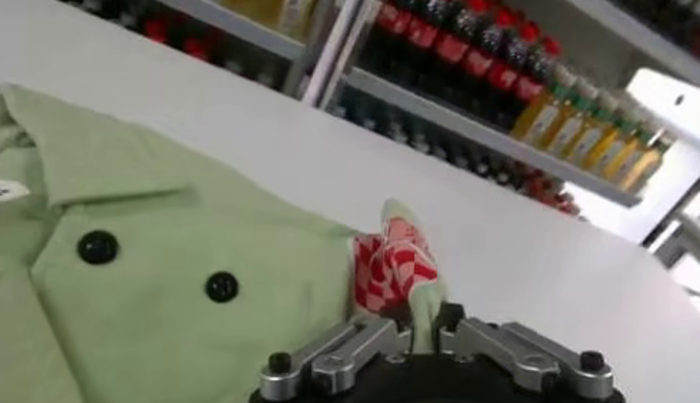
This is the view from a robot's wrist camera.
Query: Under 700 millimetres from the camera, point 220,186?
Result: yep
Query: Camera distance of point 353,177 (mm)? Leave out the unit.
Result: 436
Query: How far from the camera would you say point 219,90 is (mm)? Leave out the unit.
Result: 449
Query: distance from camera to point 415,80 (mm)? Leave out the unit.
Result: 1030
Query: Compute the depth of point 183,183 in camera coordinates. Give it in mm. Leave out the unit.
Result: 291
